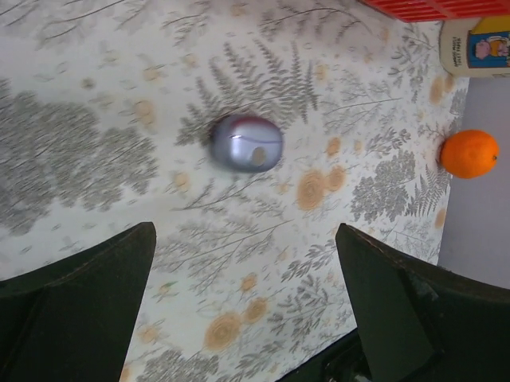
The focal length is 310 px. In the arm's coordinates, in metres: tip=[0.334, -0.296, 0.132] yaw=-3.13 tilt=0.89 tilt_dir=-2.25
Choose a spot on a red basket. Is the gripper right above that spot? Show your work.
Red basket: at (433, 12)
Where the gripper would land: (154, 190)
Offset right in the image ≈ 0.270 m
Offset up in the image ≈ 0.159 m
Image right, in the arm's axes = (cos(yaw), sin(yaw)) = (cos(-3.13), sin(-3.13)) = (-1.000, -0.012)
Image up, in the arm's axes = (-sin(yaw), cos(yaw)) = (0.012, -1.000)
Move = offset right * image right + offset up * image up = 0.270 * (-1.000, -0.012) + 0.159 * (0.012, -1.000) = (-0.268, -0.162) m
Goal = tip + move = (0.334, -0.296) + (-0.268, -0.162) = (0.066, -0.458) m
Distance to move = sqrt((-0.268)^2 + (-0.162)^2) = 0.313 m
Lined up (within 0.02 m)? 0.313 >= 0.02, so no
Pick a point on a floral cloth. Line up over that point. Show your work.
Floral cloth: at (115, 87)
Where the gripper would land: (154, 190)
Offset right in the image ≈ -0.023 m
Offset up in the image ≈ 0.073 m
Image right, in the arm's axes = (cos(yaw), sin(yaw)) = (cos(-3.13), sin(-3.13)) = (-1.000, -0.012)
Image up, in the arm's axes = (-sin(yaw), cos(yaw)) = (0.012, -1.000)
Move = offset right * image right + offset up * image up = -0.023 * (-1.000, -0.012) + 0.073 * (0.012, -1.000) = (0.024, -0.073) m
Goal = tip + move = (0.334, -0.296) + (0.024, -0.073) = (0.358, -0.369) m
Distance to move = sqrt(0.024^2 + (-0.073)^2) = 0.077 m
Lined up to begin with (within 0.02 m)? 0.077 >= 0.02, so no
